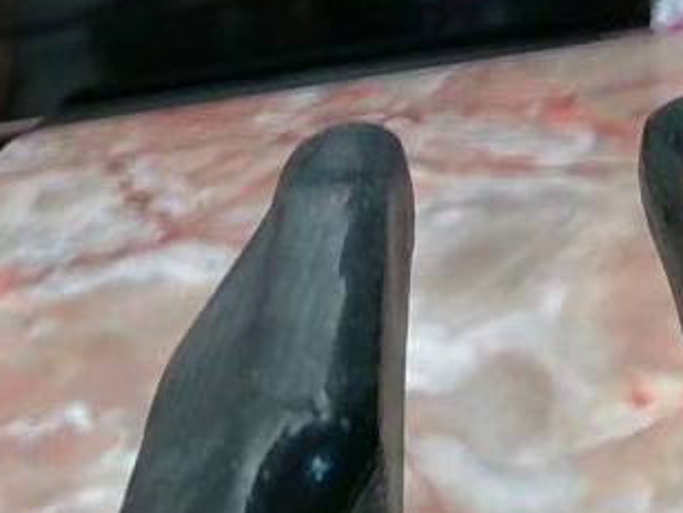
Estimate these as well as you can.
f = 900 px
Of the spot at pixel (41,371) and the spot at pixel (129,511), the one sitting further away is the spot at pixel (41,371).
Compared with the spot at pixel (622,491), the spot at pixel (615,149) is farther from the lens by 0.296 metres.
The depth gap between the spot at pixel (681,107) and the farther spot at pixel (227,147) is 0.671 metres.
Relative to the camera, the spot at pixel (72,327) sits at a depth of 0.500 metres.
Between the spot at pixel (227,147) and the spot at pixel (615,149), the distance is 0.330 metres.
